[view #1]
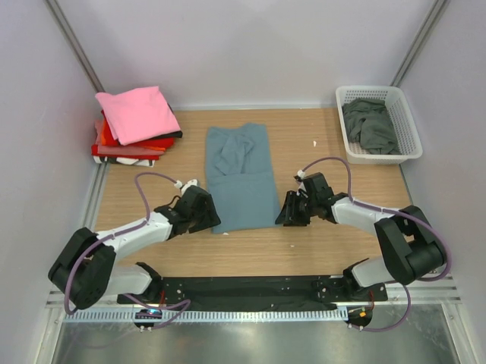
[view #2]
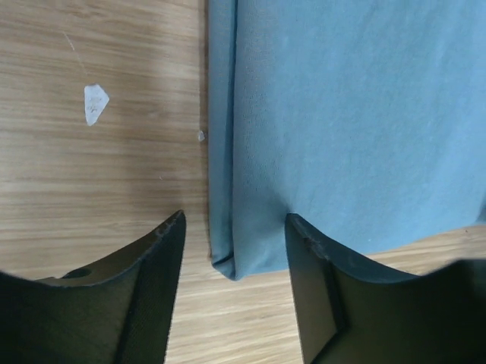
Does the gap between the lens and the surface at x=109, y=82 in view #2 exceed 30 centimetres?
No.
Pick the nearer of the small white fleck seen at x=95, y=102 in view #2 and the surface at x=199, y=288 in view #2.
The small white fleck seen at x=95, y=102 in view #2.
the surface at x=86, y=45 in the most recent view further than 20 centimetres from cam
No.
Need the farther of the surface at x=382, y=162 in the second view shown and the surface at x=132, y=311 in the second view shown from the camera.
The surface at x=382, y=162 in the second view shown.
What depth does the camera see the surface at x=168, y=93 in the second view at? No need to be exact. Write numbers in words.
Thirteen centimetres.
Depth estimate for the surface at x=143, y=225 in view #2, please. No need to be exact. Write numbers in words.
Fifteen centimetres.
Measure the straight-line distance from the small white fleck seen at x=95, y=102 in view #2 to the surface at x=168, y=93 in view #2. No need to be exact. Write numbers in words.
Three centimetres.
